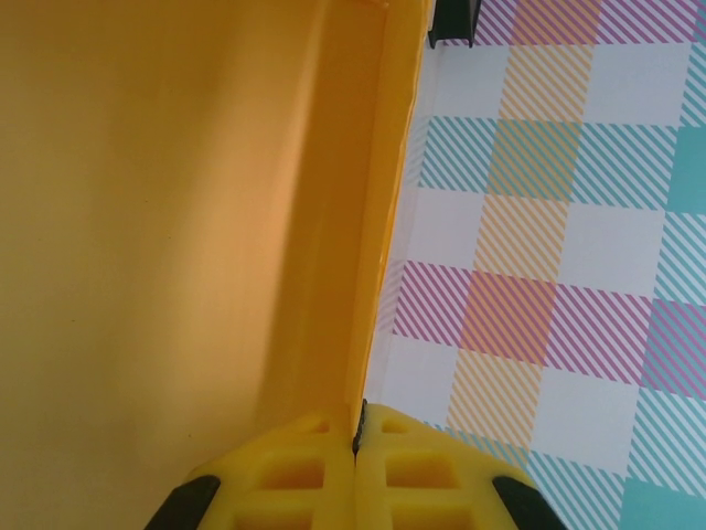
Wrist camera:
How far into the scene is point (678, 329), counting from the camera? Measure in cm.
roughly 41.4 centimeters

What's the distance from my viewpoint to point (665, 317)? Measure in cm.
roughly 41.9 centimeters

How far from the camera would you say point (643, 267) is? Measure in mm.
roughly 429 millimeters

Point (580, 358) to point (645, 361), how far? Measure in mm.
roughly 57 millimeters

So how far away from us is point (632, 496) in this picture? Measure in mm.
roughly 415 millimeters

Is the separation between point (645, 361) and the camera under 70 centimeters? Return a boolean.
true

